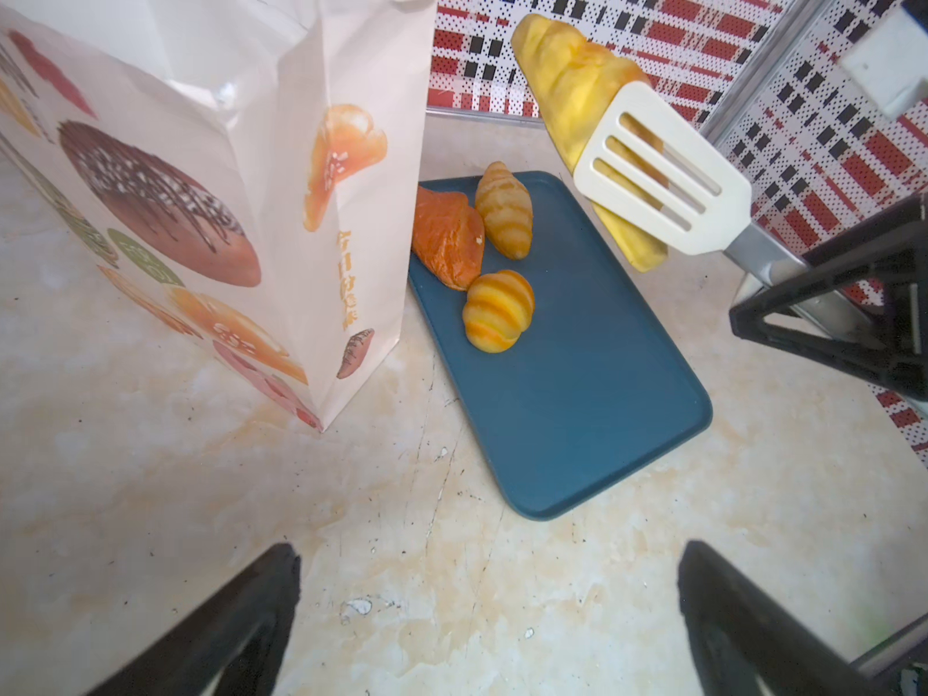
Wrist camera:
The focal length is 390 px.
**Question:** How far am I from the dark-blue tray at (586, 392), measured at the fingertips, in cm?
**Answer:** roughly 32.8 cm

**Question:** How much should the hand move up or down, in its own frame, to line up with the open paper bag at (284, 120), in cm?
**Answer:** Go 9.1 cm up.

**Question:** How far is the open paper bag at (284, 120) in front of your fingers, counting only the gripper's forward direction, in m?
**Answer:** Estimated 0.077 m.

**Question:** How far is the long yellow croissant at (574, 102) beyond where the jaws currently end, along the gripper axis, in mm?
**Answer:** Roughly 173 mm.

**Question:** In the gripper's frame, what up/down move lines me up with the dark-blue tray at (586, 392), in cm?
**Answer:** Move the gripper 13.7 cm down.

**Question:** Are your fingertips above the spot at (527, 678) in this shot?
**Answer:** Yes.

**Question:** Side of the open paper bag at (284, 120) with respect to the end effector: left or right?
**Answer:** Pretty sure it's left.

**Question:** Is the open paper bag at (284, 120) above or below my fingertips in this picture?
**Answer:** The open paper bag at (284, 120) appears above the fingertips in the picture.

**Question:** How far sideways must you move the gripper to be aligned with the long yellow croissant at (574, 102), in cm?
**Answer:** From here, 4.7 cm to the right.

